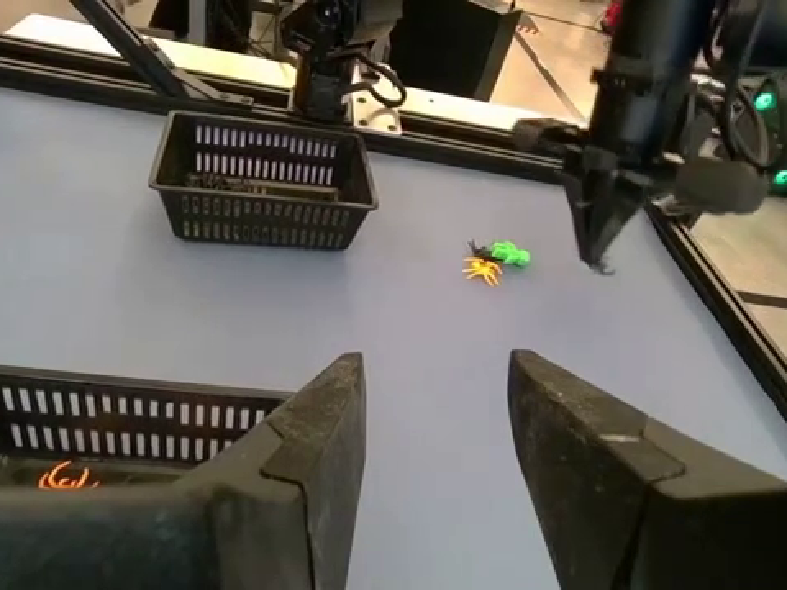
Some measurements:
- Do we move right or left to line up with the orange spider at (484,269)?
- Right
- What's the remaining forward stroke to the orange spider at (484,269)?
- Roughly 0.325m
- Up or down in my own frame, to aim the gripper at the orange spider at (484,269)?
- Down
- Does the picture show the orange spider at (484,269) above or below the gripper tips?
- Above
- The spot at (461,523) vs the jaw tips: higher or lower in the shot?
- Lower
